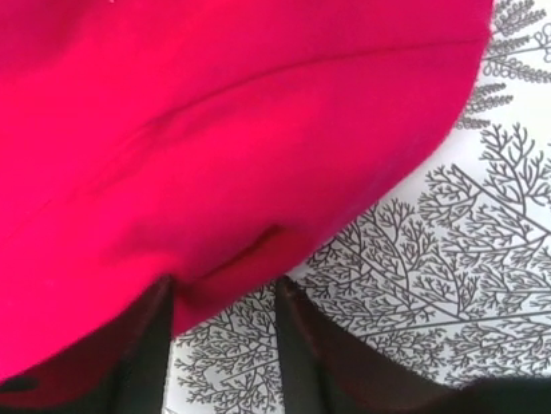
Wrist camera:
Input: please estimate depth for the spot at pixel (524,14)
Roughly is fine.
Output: Maybe 121 mm.
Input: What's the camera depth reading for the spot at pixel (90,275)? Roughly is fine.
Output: 154 mm.
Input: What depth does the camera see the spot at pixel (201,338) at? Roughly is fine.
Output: Estimated at 163 mm.
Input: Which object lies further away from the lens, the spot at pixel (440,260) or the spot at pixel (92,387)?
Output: the spot at pixel (440,260)
